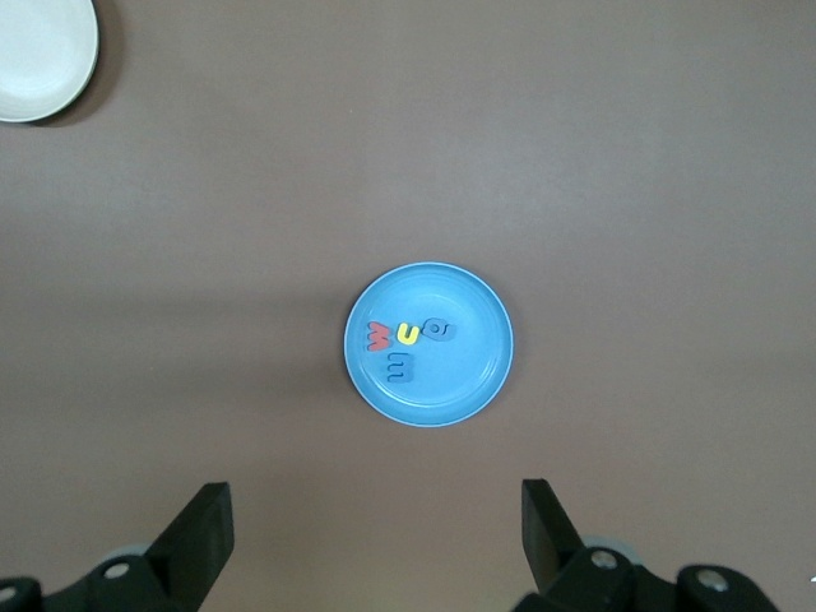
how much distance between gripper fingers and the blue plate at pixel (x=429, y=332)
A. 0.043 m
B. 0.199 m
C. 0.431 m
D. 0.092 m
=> C
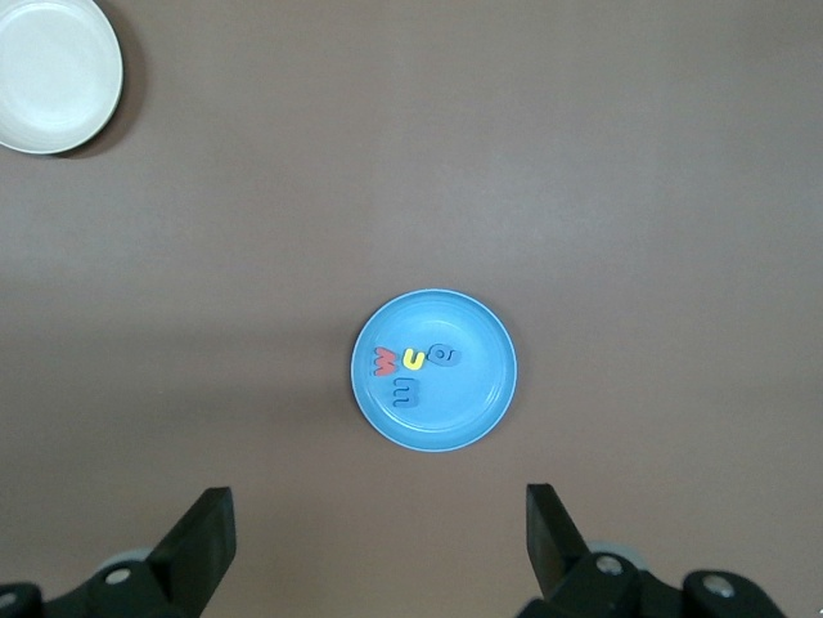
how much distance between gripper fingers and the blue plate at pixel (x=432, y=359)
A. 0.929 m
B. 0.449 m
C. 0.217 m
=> B
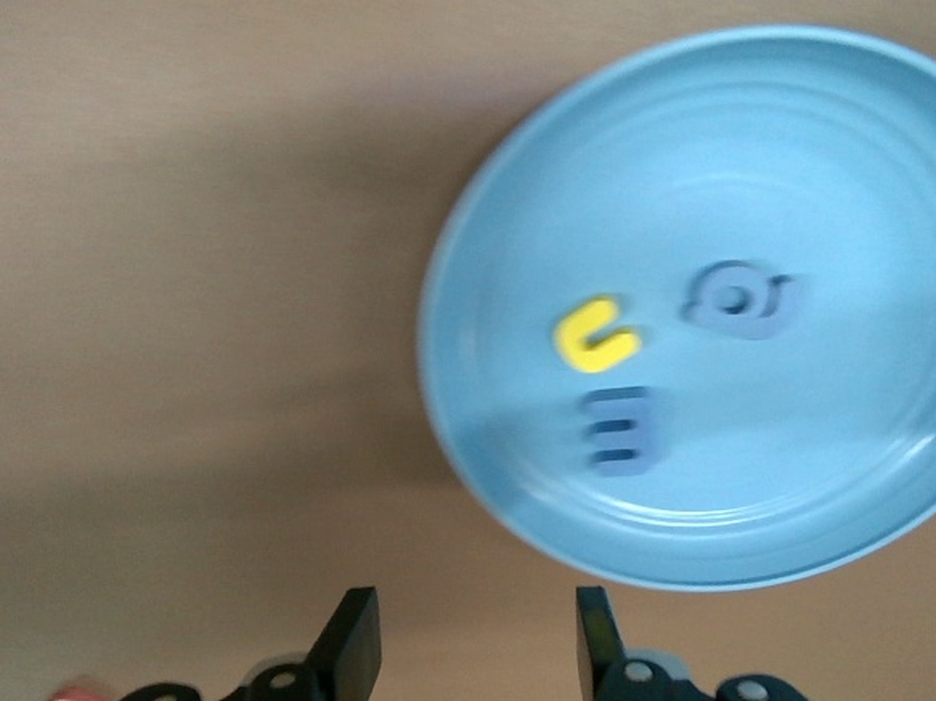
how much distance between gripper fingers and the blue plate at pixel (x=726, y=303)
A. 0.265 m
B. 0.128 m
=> B
